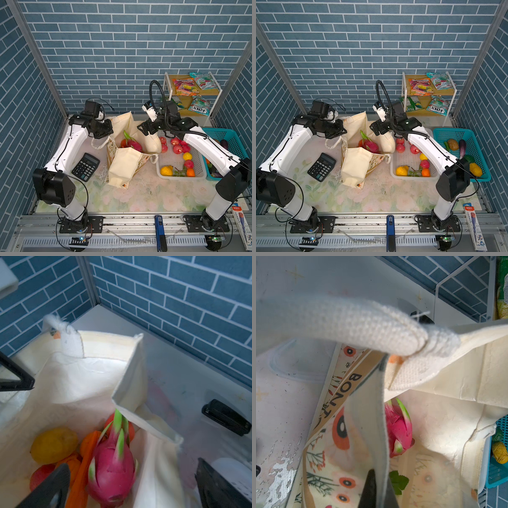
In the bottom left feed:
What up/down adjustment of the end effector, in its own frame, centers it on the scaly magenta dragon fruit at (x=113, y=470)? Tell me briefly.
A correction of 5.1 inches down.
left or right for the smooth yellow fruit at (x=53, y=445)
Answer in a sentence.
I'd say left.
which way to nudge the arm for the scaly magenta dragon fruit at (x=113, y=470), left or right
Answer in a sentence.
The answer is left.
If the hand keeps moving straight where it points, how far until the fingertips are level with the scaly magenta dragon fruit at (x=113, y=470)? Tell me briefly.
Looks like 3.5 inches.
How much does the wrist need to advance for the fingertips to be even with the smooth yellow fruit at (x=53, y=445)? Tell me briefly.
5.4 inches more.
